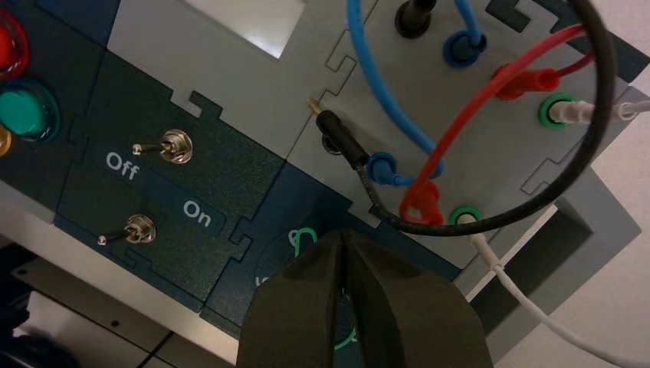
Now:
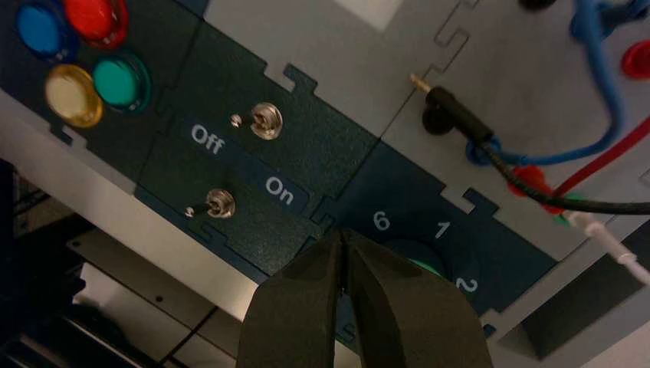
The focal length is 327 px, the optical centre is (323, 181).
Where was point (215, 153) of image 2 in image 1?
[130, 179]
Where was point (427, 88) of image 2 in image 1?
[318, 112]
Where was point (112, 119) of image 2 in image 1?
[23, 148]
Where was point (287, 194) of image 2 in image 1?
[205, 217]
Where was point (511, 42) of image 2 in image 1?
[395, 66]
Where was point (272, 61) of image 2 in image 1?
[177, 89]
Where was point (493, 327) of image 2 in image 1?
hidden
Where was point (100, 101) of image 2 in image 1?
[7, 131]
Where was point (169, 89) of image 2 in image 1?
[80, 117]
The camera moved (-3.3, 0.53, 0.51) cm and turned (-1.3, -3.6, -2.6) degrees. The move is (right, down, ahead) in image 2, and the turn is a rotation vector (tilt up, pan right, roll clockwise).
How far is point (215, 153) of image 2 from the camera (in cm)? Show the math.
In image 1: (130, 179)
Lens distortion: small
Corrected for the turn = (130, 179) rotated by (1.3, 3.6, 2.6) degrees = (157, 164)
Shift in x = 157 − 215 = -58 px
Pixels from centre = 157 − 323 = -166 px
Depth = (focal length × move right − pixels from centre × move ahead) ÷ shift = (327 × (-3.3) − (-166) × 0.51) ÷ (-58) = (-1079.1 − (-84.66)) ÷ (-58) = -994.44 ÷ (-58) = 17.1 cm
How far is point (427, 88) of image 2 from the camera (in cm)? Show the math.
In image 1: (318, 112)
Lens distortion: small
Corrected for the turn = (318, 112) rotated by (1.3, 3.6, 2.6) degrees = (342, 104)
Shift in x = 342 − 427 = -85 px
Pixels from centre = 342 − 323 = 19 px
Depth = (focal length × move right − pixels from centre × move ahead) ÷ shift = (327 × (-3.3) − 19 × 0.51) ÷ (-85) = (-1079.1 − 9.69) ÷ (-85) = -1088.79 ÷ (-85) = 12.8 cm
